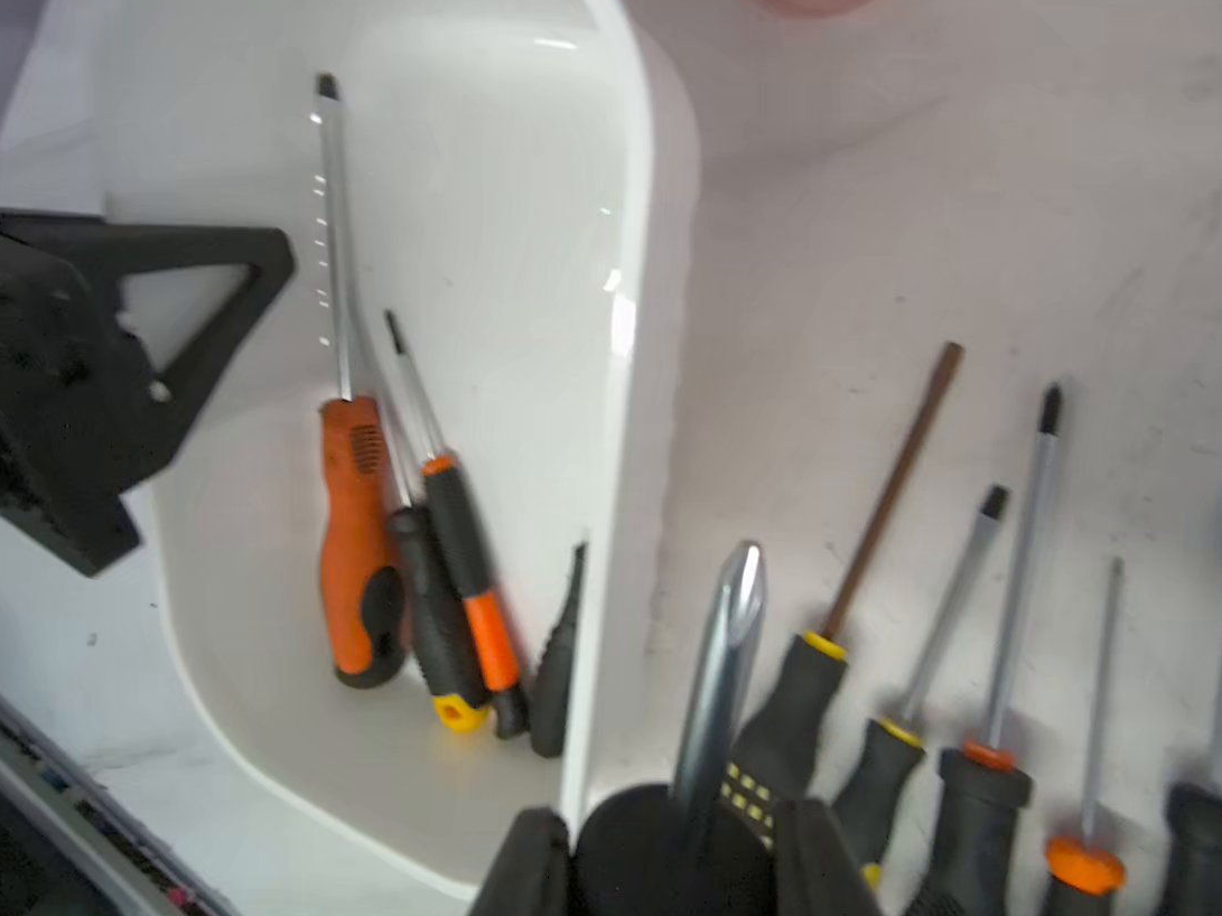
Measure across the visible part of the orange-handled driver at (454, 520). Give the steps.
True span ≈ 14.5 cm
Opposite edges: (391, 312), (520, 733)
Span in pixels = √((520 - 391)² + (733 - 312)²) = 440 px
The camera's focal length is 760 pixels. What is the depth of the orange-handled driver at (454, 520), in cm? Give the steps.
Distance = focal length × true span / span in pixels = 760 × 14.5 / 440 = 25.0 cm
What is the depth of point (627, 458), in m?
0.171
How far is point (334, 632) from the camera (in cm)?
27.0
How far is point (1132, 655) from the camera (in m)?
0.214
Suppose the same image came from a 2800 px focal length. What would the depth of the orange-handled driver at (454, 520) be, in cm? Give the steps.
Distance = focal length × true span / span in pixels = 2800 × 14.5 / 440 = 92.3 cm
